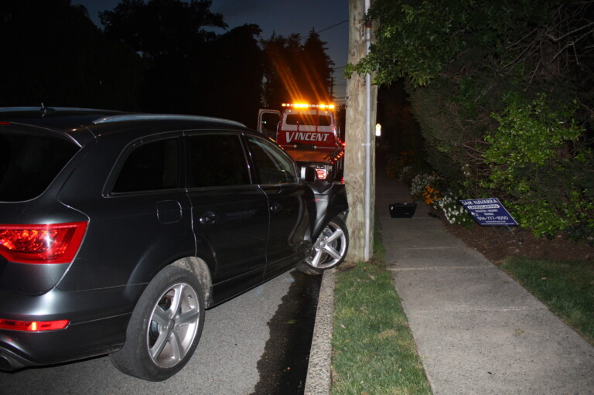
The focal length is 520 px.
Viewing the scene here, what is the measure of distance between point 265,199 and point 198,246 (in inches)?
44.5

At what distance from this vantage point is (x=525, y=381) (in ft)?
12.3

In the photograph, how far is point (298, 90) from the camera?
232ft

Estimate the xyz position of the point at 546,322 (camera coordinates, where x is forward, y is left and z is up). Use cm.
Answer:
(480, -232, -117)

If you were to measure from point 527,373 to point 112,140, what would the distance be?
3437 millimetres

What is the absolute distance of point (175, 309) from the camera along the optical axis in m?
3.84

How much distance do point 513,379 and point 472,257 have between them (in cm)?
369

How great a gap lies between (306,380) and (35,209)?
2279 mm

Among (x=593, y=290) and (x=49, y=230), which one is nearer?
(x=49, y=230)

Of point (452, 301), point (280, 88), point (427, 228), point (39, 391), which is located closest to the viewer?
point (39, 391)

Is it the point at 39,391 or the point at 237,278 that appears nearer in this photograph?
the point at 39,391

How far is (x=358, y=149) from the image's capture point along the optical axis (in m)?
7.07

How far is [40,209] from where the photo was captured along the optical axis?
9.82ft

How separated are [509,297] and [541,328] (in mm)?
845

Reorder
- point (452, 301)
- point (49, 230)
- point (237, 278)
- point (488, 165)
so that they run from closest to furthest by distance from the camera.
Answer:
1. point (49, 230)
2. point (237, 278)
3. point (452, 301)
4. point (488, 165)

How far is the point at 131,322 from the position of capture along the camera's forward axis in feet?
11.3

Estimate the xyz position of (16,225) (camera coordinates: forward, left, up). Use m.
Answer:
(2.97, 1.61, -0.16)

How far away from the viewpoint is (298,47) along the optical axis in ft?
234

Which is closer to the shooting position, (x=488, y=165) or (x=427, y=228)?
(x=488, y=165)

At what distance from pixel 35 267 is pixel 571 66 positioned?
7628mm

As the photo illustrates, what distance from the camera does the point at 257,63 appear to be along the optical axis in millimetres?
42562

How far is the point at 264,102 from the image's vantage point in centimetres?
5772

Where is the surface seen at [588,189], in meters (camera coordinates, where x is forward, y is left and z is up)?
(6.49, -3.66, 0.10)
